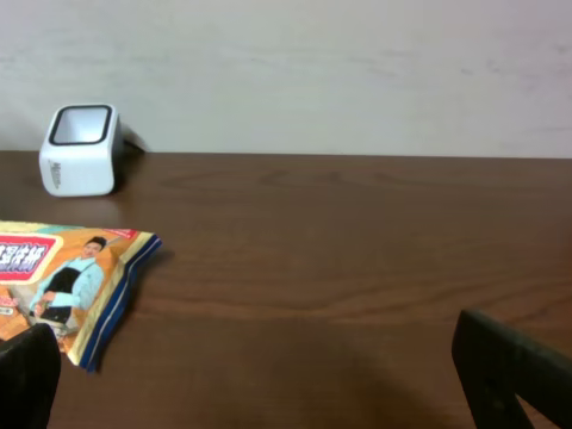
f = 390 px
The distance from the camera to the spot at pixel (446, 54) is 548mm.
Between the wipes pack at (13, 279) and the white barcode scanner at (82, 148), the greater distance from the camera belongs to the white barcode scanner.
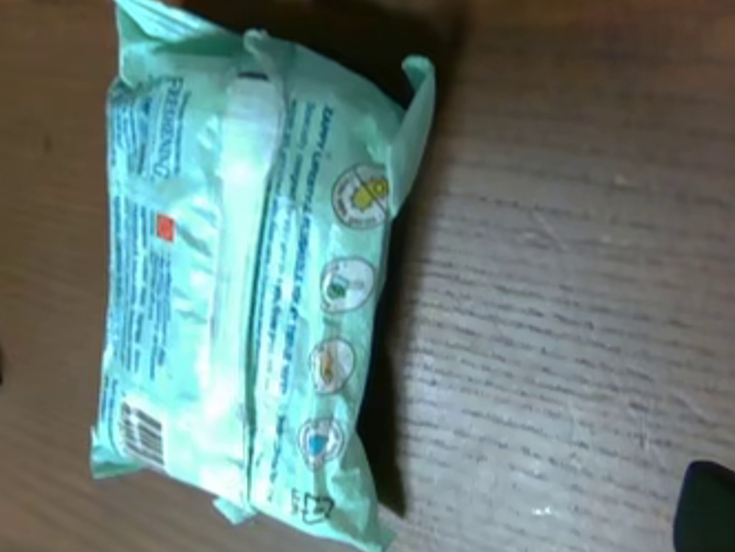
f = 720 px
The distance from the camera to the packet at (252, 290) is 141mm.
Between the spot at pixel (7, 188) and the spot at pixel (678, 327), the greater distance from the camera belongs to the spot at pixel (7, 188).
